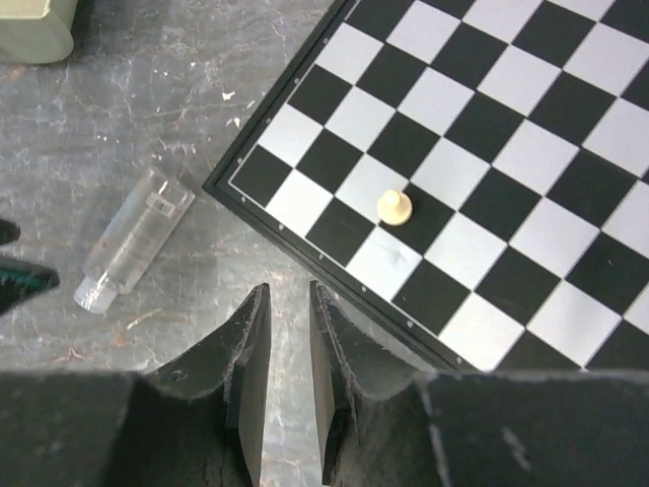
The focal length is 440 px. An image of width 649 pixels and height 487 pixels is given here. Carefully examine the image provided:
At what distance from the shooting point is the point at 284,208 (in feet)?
1.000

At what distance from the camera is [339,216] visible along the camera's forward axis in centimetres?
29.5

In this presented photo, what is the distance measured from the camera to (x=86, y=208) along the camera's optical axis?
0.363m

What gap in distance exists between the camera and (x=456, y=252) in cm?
27.7

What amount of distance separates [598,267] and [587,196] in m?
0.042

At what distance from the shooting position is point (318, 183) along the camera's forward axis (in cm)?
30.2

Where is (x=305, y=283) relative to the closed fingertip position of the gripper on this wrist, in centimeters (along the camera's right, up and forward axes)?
(-0.2, -1.1, 16.6)

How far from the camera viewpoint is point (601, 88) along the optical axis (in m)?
0.274

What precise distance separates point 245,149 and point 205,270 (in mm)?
97

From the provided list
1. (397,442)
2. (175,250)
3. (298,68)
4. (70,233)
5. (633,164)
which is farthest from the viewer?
(70,233)

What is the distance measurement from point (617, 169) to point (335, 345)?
0.820 feet

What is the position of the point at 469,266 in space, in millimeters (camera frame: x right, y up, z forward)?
(88, -14, 274)

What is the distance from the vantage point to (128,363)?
335mm

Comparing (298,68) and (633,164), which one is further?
(298,68)

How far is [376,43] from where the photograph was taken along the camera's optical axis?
307 millimetres

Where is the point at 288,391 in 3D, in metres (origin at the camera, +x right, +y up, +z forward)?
(-0.026, -0.104, 0.306)

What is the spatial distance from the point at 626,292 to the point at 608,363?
0.134 feet

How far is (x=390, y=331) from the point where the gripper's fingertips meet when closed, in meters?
0.145

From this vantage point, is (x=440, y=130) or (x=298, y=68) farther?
(x=298, y=68)

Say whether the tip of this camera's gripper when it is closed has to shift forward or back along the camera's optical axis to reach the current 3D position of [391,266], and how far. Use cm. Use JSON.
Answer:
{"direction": "forward", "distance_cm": 13.5}

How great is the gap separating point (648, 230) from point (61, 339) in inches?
16.61

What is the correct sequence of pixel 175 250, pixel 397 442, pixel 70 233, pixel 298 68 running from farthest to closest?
pixel 70 233, pixel 175 250, pixel 298 68, pixel 397 442

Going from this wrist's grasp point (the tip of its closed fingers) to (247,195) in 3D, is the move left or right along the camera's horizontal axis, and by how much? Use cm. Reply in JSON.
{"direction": "left", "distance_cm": 4.3}

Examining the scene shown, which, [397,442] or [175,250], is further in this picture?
[175,250]

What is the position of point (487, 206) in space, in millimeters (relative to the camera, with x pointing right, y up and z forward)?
(100, 23, 277)

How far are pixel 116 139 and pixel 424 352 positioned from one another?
303 millimetres

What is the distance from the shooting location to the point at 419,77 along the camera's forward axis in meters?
0.297
